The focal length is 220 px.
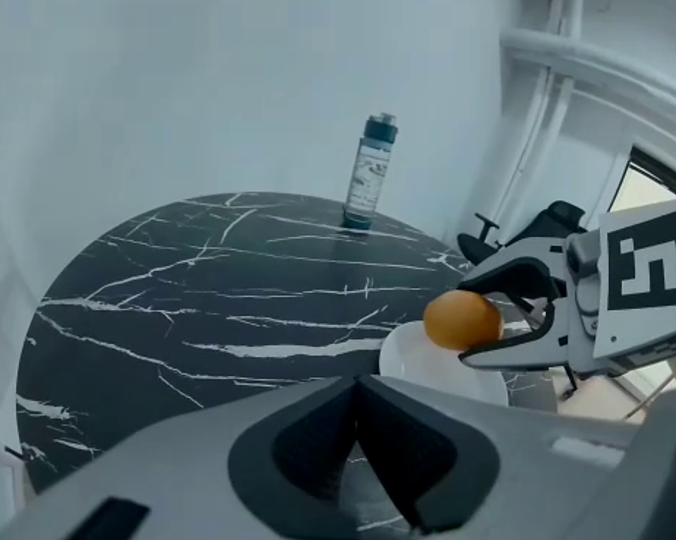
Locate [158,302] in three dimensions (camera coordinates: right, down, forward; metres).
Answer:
(-0.213, 0.039, 0.227)

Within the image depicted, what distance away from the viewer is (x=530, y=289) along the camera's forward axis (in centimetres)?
17.0

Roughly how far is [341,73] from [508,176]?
151.8 cm

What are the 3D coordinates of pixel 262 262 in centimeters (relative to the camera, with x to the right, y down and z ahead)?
(-11.6, -1.1, 33.3)

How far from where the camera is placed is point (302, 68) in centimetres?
53.8

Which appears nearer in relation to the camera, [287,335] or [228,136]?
[287,335]

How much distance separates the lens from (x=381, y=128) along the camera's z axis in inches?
15.66

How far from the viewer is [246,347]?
0.688 ft

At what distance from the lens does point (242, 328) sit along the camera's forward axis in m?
0.227

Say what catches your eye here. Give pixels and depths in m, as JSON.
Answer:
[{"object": "teal cap", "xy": [382, 128], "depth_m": 0.397}]

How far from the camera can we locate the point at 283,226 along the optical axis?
45.6 cm

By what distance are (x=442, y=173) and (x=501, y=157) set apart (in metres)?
0.698

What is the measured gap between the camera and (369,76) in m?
0.666

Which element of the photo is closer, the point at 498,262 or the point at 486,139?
the point at 498,262

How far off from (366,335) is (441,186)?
1.488 metres

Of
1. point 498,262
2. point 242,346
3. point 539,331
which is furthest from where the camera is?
point 242,346

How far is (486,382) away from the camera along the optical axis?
8.10 inches

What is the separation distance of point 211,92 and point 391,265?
63.7 centimetres
